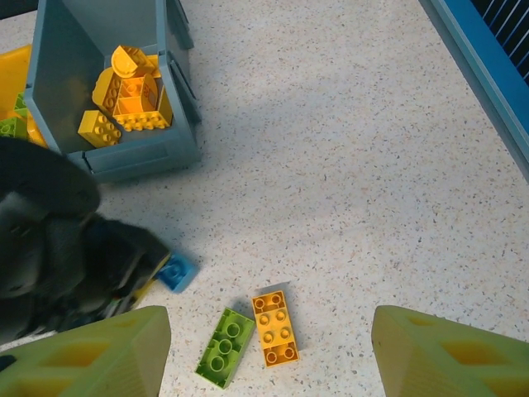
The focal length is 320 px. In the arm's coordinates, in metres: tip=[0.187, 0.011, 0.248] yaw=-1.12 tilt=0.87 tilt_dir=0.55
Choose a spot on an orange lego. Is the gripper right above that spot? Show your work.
Orange lego: at (274, 327)
Where the gripper would land: (301, 335)
Error right in the image ≈ -0.023 m
Error up in the image ≈ 0.007 m
Image right, in the arm's axes = (cos(yaw), sin(yaw)) = (cos(-1.12), sin(-1.12)) = (0.436, -0.900)
Image up, in the arm's axes = (-sin(yaw), cos(yaw)) = (0.900, 0.436)
Move = error right * image right + error up * image up = -0.023 * (0.436, -0.900) + 0.007 * (0.900, 0.436) = (-0.004, 0.024) m
Target = tip + move = (0.187, 0.011) + (-0.004, 0.024) = (0.183, 0.035) m
Distance to move = sqrt((-0.004)^2 + 0.024^2) = 0.024 m
Lined up (within 0.02 m)? 0.024 >= 0.02, so no
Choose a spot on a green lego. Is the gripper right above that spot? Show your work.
Green lego: at (225, 347)
Where the gripper would land: (301, 335)
Error right in the image ≈ -0.071 m
Error up in the image ≈ -0.010 m
Image right, in the arm's axes = (cos(yaw), sin(yaw)) = (cos(-1.12), sin(-1.12)) = (0.436, -0.900)
Image up, in the arm's axes = (-sin(yaw), cos(yaw)) = (0.900, 0.436)
Move = error right * image right + error up * image up = -0.071 * (0.436, -0.900) + (-0.010) * (0.900, 0.436) = (-0.040, 0.060) m
Target = tip + move = (0.187, 0.011) + (-0.040, 0.060) = (0.147, 0.071) m
Distance to move = sqrt((-0.040)^2 + 0.060^2) = 0.072 m
Lined up (within 0.02 m)? 0.072 >= 0.02, so no
